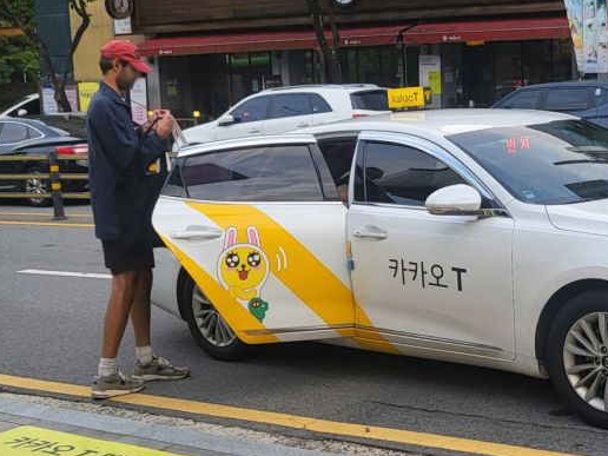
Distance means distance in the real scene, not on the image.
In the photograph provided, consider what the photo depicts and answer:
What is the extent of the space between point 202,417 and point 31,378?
1753 millimetres

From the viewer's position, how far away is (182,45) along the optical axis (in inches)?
1294

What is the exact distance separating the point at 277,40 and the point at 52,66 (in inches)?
328

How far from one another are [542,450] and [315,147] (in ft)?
8.42

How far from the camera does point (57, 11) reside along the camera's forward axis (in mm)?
37991

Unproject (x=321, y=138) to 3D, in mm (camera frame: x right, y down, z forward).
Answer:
(107, -561, 7345)

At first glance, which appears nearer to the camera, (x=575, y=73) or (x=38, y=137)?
(x=38, y=137)

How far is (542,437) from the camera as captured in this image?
19.1 feet

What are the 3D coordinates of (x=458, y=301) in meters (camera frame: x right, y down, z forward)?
(0.83, 0.39, 6.26)

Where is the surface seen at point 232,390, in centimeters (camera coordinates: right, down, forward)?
(-44, 100, 717)

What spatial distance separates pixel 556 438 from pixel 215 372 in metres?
2.61

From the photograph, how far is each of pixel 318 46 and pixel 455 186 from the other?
23915 mm

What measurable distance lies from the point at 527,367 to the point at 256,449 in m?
1.48

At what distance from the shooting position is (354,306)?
6.82 m

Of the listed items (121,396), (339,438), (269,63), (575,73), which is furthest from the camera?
(269,63)

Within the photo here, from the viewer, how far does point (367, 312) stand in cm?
676

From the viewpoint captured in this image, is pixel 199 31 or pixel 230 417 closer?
pixel 230 417

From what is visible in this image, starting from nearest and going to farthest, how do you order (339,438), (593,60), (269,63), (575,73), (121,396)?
(339,438)
(121,396)
(593,60)
(575,73)
(269,63)

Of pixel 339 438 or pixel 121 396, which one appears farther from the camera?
pixel 121 396

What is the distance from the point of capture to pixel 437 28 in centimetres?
2852

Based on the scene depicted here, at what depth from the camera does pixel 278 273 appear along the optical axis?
6.92 m

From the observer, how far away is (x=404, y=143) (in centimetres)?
678

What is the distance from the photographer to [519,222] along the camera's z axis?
604 cm
